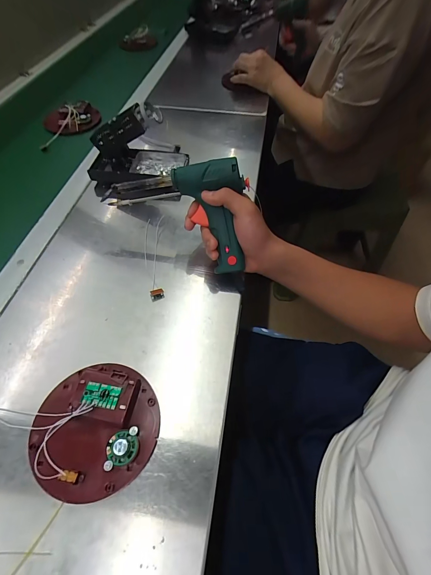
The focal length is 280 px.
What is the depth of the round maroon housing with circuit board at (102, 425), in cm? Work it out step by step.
Endpoints: (94, 365), (94, 502)
Real size ≈ 13.4 cm
Size in the image = 502 − 365 = 137 px
Depth = focal length × real size ÷ size in the image = 280 × 13.4 ÷ 137 = 27.4 cm
